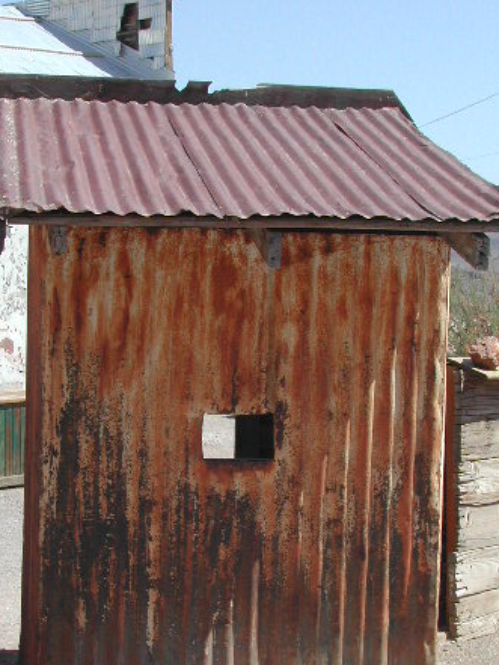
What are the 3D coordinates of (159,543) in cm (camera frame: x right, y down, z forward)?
(-44, 103, 600)

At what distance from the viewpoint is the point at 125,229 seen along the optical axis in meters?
5.93

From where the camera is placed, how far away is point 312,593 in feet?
20.1

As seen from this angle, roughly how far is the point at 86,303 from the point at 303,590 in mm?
1775

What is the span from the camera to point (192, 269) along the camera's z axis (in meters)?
6.01

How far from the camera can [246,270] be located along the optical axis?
6.05m

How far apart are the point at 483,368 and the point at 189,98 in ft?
8.51

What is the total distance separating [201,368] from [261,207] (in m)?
0.87

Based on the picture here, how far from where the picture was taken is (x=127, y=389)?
19.5 feet

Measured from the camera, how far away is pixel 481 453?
809cm

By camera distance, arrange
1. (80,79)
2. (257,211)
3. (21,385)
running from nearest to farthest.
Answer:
(257,211), (80,79), (21,385)

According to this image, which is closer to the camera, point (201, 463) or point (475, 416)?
point (201, 463)

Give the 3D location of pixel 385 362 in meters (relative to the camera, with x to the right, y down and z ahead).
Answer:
(0.68, 0.15, 6.18)

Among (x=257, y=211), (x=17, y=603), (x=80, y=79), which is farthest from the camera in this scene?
(x=17, y=603)

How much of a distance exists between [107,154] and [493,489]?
357 centimetres

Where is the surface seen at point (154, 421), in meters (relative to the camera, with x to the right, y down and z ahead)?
(-0.46, 0.43, 5.98)

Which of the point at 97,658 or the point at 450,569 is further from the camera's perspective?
the point at 450,569

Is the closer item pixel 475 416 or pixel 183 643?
pixel 183 643

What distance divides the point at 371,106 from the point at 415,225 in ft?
6.30

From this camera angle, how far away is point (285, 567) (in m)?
6.11

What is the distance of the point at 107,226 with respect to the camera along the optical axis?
19.0 feet

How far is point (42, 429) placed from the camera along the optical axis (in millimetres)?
5871

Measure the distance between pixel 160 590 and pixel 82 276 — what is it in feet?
5.13
